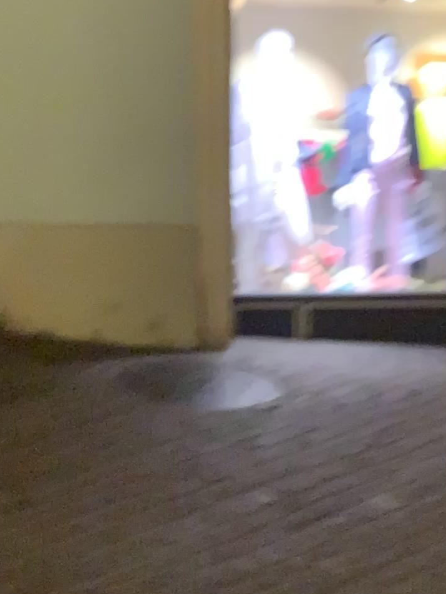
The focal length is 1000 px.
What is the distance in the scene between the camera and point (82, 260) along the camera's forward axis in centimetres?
497

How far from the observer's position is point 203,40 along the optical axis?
488cm

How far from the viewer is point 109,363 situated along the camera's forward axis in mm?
4745

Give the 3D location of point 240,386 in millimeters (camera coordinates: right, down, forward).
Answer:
(80, 402, 4486)

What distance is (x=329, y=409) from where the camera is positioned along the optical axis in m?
4.18

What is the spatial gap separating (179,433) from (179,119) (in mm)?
1796

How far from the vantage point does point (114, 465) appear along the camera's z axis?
3.44m

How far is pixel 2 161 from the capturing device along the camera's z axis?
4911 millimetres

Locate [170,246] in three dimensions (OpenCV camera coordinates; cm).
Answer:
(-26, -25, 501)

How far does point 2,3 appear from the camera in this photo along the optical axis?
4852 millimetres

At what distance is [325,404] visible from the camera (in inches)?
167

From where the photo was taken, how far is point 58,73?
4.89 meters

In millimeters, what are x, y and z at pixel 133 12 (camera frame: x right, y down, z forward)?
(-424, -1353, 4866)
